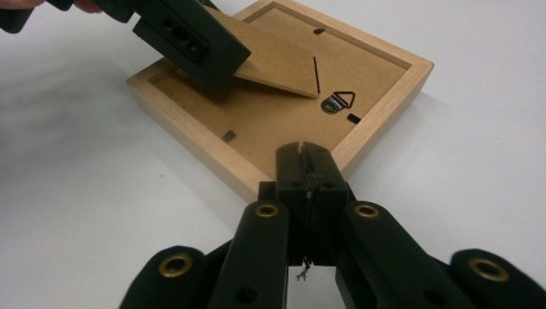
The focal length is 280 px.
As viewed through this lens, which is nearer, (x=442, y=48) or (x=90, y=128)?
(x=90, y=128)

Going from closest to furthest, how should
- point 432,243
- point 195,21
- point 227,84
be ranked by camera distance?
point 195,21, point 432,243, point 227,84

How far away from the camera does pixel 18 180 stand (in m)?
0.155

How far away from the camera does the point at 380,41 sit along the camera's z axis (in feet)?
0.535

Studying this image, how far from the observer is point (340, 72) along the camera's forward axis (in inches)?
6.12

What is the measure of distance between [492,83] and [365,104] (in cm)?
11.0

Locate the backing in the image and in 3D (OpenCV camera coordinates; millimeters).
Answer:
(277, 61), at (3, -48, 144)

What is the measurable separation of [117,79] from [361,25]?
189 mm

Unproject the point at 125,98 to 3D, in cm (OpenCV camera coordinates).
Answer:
(-9.9, -3.7, 18.7)

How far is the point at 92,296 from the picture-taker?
12.2 cm

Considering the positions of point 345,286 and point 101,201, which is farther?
point 101,201

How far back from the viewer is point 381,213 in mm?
68

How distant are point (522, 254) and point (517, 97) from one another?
0.105 metres

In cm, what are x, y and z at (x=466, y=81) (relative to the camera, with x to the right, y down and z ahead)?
(12.9, -4.8, 18.5)

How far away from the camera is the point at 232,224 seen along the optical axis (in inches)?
5.42

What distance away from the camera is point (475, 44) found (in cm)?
20.6

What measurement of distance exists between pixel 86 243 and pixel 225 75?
4.14 inches

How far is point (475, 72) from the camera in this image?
18.9 centimetres
